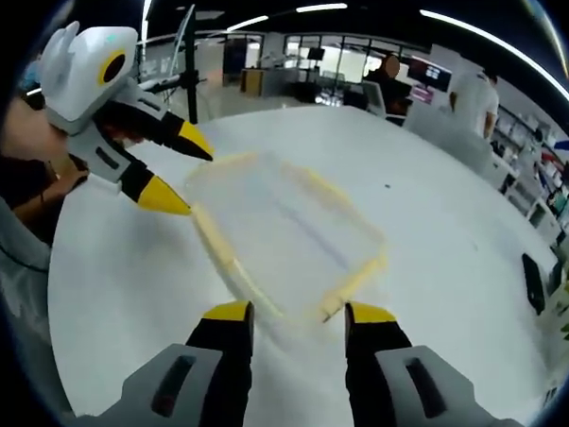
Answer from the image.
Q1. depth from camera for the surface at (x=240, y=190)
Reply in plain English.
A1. The surface at (x=240, y=190) is at a depth of 278 mm.

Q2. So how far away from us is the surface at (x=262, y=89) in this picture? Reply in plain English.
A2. Seen from the camera, the surface at (x=262, y=89) lies at a depth of 4053 mm.

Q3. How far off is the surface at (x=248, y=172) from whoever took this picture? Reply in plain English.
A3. Relative to the camera, the surface at (x=248, y=172) sits at a depth of 314 mm.

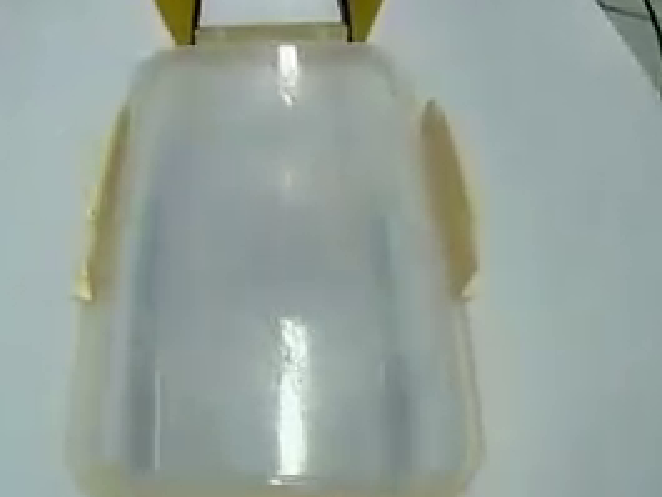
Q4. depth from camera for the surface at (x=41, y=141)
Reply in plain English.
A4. The surface at (x=41, y=141) is at a depth of 256 mm.

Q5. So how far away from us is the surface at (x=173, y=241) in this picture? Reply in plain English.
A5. Seen from the camera, the surface at (x=173, y=241) lies at a depth of 194 mm.

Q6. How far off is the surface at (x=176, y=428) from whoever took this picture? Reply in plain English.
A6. Relative to the camera, the surface at (x=176, y=428) sits at a depth of 165 mm.

